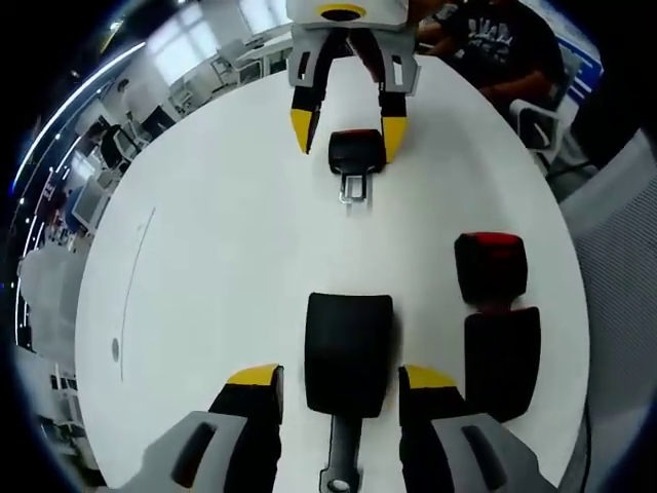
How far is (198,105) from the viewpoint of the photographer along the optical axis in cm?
229.2

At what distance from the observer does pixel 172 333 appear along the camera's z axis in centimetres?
16.8

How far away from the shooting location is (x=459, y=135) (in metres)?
0.19

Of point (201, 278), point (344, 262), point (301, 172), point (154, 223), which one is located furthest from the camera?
point (154, 223)

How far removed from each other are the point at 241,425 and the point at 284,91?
0.47m

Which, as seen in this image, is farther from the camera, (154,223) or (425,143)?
(154,223)

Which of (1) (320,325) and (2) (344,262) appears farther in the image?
(2) (344,262)

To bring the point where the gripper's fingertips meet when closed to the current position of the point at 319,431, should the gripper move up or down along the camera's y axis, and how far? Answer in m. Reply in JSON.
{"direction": "down", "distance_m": 0.061}

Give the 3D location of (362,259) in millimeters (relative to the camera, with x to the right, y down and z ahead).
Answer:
(18, -1, 160)

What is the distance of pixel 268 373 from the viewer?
0.293 feet

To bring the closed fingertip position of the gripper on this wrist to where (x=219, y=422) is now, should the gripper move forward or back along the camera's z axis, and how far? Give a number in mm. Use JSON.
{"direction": "back", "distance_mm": 65}

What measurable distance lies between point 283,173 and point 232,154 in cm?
11.4

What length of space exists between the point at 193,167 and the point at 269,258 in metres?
0.25

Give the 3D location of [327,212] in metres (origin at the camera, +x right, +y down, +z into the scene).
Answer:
(-0.009, -0.042, 0.181)

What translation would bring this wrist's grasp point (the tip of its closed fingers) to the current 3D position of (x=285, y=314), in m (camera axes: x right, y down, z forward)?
(-0.042, -0.019, 0.040)

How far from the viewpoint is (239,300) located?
0.17m

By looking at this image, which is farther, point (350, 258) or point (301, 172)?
point (301, 172)

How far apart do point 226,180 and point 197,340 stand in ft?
0.61

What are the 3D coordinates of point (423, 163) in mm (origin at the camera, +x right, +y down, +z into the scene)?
(82, -94, 184)

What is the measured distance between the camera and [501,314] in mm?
99

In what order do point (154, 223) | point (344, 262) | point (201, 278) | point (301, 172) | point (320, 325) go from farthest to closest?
1. point (154, 223)
2. point (301, 172)
3. point (201, 278)
4. point (344, 262)
5. point (320, 325)

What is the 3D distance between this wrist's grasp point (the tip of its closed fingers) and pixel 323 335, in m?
0.02

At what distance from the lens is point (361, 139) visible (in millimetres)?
170

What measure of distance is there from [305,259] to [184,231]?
17.1 centimetres

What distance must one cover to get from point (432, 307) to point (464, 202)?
9.6cm

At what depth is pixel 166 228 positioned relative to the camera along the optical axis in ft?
0.75

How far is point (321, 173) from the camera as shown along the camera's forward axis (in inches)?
7.90
